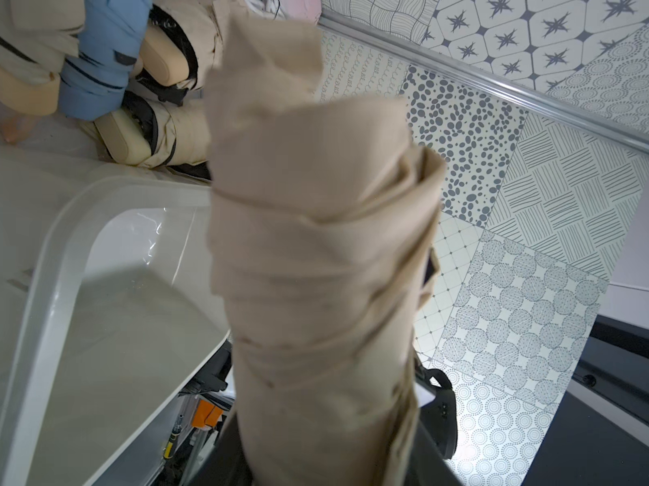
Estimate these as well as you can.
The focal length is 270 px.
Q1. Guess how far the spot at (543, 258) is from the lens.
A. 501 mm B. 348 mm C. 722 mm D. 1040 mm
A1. C

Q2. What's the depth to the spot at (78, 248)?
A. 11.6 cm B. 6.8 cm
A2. A

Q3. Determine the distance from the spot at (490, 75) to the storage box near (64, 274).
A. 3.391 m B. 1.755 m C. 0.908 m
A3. C

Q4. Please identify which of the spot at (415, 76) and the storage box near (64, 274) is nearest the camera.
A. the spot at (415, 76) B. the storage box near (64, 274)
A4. B

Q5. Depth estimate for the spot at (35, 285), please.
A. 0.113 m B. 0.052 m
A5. A

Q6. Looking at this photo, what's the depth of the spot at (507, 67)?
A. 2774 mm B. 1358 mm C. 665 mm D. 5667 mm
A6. C

